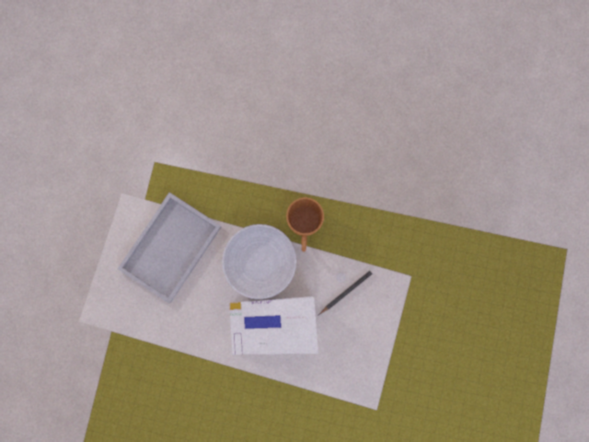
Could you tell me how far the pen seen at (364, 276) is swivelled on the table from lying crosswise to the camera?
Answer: 38 deg
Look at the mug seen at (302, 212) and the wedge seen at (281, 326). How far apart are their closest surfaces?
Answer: 3.6 inches
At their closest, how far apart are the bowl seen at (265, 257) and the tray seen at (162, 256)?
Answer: 1.5 inches
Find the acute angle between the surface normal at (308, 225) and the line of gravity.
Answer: 1 deg
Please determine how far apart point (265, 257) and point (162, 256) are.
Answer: 8.5 inches
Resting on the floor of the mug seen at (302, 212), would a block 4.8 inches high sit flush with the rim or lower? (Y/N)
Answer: N
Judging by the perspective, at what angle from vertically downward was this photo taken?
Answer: 7 deg
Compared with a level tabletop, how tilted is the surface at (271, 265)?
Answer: 0 deg
